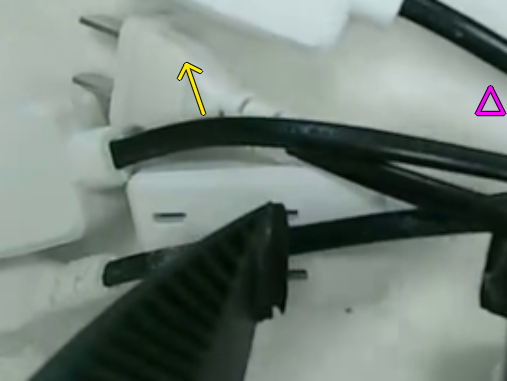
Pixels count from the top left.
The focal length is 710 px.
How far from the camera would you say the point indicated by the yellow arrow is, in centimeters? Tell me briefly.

Estimated at 13.4 cm.

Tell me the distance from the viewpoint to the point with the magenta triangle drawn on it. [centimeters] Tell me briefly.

It's about 12.7 cm away.

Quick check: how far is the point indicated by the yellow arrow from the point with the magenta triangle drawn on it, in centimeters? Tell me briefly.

That's roughly 5.7 cm.

